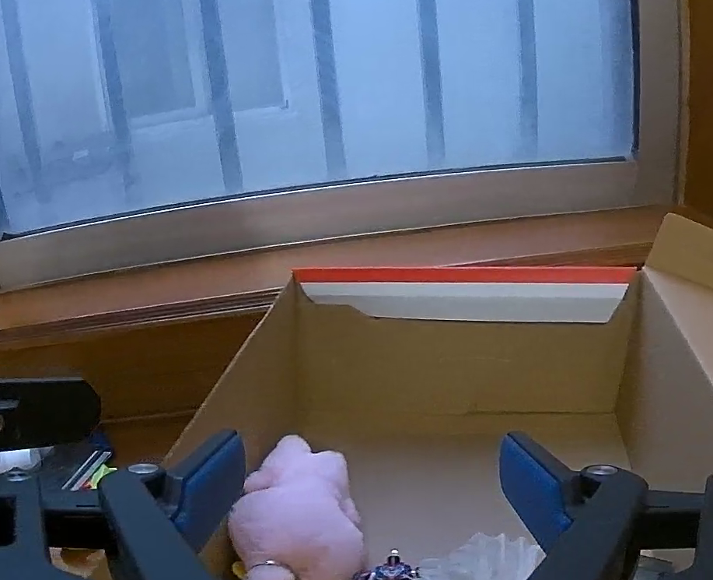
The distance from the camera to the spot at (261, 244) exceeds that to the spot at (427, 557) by 8 inches.
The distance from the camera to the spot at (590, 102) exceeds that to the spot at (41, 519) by 18 inches.
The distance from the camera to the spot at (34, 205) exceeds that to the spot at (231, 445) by 15 inches.
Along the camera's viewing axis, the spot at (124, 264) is 20 inches out.
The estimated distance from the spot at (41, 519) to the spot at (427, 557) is 11 inches.
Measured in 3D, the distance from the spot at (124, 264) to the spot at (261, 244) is 5 inches.
